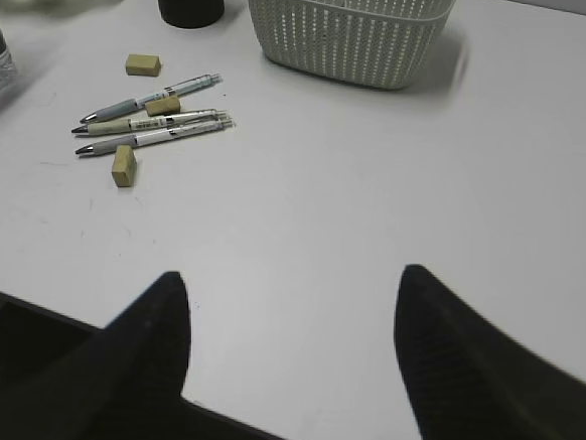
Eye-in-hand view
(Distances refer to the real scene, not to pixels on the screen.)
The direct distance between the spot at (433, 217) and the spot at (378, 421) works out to 17 centimetres.
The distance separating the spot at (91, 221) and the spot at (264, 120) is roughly 19 centimetres.
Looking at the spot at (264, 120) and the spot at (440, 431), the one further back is the spot at (264, 120).
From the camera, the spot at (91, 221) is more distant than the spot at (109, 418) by 34 centimetres.
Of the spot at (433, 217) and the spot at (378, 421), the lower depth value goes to the spot at (378, 421).
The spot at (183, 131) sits 47 centimetres from the camera.
